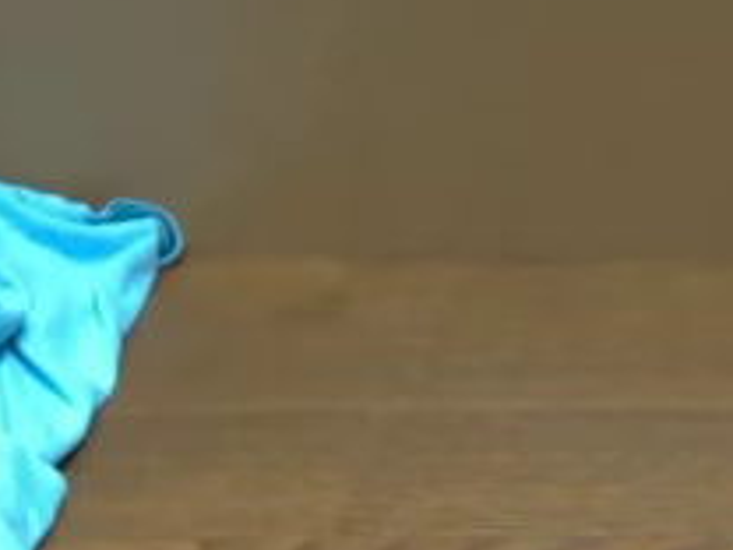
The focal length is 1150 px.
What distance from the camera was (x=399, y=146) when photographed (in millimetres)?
598

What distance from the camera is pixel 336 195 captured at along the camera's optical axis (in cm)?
61.4

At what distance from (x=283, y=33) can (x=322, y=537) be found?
10.72 inches

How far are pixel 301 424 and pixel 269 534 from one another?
0.239ft

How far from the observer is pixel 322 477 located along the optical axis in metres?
0.435

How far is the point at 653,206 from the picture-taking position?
1.964 ft

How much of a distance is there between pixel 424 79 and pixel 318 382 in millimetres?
168

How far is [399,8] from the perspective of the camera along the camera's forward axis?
566 mm

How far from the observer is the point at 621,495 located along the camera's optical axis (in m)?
0.414

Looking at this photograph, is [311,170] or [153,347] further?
[311,170]

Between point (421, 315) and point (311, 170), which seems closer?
point (421, 315)

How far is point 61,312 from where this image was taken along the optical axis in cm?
53.9

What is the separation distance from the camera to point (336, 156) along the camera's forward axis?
604mm

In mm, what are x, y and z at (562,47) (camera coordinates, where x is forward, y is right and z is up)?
(566, 96, 110)

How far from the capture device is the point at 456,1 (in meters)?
0.561

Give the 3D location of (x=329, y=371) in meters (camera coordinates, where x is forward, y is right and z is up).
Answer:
(0.512, -0.015, -0.043)

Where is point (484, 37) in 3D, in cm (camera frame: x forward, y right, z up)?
(56.8, 5.8, 11.4)

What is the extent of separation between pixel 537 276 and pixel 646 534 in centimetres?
22.4

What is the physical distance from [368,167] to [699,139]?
0.170 meters

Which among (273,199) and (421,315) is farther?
(273,199)

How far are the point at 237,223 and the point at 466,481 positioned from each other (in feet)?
0.814
